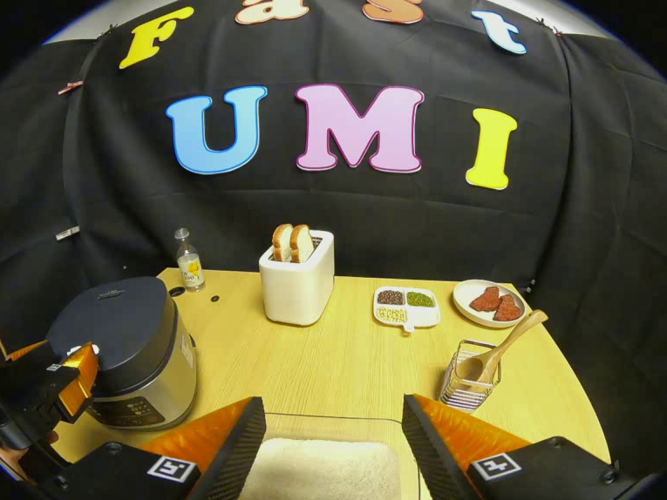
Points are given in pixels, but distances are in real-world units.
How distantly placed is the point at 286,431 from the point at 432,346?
341mm

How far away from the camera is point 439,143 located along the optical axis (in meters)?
0.753

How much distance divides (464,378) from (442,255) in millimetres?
617

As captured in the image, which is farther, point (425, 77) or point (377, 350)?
point (425, 77)

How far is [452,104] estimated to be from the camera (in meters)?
0.696

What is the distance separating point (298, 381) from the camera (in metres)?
0.426

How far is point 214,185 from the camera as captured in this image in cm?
79.3

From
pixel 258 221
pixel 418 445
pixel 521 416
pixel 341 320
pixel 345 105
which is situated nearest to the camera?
pixel 418 445

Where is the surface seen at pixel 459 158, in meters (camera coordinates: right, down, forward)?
(0.386, -0.332, 0.772)

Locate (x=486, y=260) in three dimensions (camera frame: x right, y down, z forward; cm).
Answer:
(55.3, 2.8, 91.2)

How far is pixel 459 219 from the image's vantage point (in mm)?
853

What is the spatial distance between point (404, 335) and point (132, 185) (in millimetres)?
959

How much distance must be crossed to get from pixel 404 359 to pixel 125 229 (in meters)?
1.005

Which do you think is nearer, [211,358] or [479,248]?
[211,358]

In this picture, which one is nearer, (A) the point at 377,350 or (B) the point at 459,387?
(B) the point at 459,387

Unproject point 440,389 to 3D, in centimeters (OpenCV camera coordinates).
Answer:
(18.6, 26.7, 39.9)

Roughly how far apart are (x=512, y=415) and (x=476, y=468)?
430mm

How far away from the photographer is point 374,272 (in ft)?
3.036

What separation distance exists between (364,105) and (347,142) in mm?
140

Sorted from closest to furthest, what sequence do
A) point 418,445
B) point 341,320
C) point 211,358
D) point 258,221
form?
point 418,445
point 211,358
point 341,320
point 258,221

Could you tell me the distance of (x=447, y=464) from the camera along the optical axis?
64mm

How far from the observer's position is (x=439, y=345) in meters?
0.514

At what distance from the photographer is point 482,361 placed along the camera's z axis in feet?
1.121
